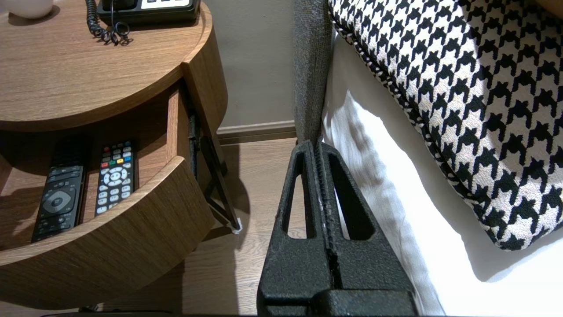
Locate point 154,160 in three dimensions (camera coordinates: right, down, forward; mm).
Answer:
(-194, 0, 419)

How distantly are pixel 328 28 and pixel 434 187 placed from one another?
0.296 metres

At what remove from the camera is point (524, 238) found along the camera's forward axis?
19.9cm

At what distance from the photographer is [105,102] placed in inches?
13.96

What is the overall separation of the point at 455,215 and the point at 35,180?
0.554 m

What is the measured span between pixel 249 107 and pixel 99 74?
0.570 meters

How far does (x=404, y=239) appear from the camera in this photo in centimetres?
29.1

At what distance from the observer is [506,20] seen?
0.240 metres

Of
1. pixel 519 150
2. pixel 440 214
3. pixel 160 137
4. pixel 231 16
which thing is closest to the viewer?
pixel 519 150

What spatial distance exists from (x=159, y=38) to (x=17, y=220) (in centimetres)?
32.1

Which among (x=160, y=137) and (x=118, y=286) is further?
(x=160, y=137)

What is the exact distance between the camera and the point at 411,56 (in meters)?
0.267

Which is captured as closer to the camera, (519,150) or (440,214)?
(519,150)

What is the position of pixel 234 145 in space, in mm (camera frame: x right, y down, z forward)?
(-195, -55, 1087)

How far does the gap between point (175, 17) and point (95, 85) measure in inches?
6.51

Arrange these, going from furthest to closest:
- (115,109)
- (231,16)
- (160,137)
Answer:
(231,16) → (160,137) → (115,109)

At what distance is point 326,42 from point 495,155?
0.322 metres

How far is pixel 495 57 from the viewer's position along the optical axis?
22.7 centimetres

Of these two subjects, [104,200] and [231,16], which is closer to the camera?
[104,200]

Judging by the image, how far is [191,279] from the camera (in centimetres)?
76.3

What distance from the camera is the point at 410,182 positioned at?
11.48 inches

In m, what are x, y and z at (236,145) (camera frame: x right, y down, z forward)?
(-0.185, -0.055, 1.087)

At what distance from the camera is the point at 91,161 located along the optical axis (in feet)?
1.372
